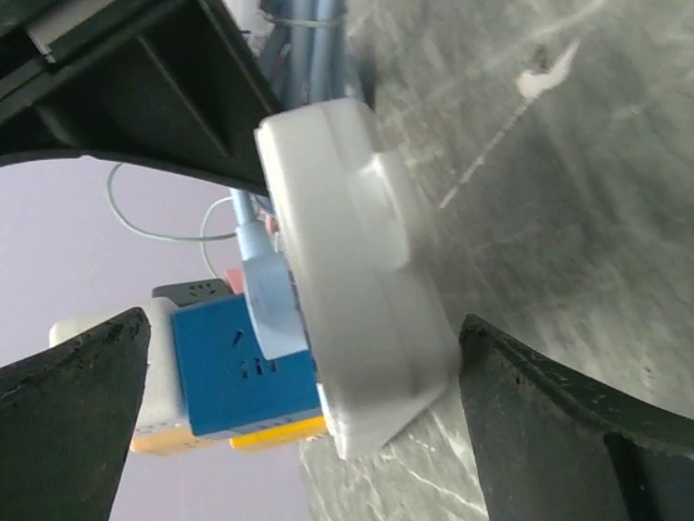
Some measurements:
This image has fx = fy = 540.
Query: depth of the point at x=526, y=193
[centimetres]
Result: 21.0 centimetres
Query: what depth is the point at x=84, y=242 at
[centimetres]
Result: 71.3 centimetres
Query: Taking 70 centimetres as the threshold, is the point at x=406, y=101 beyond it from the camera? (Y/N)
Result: N
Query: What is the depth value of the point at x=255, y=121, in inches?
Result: 7.2 inches
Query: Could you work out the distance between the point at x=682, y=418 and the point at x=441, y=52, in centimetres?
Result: 21.6 centimetres
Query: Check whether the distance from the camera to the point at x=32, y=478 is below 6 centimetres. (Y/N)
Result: N
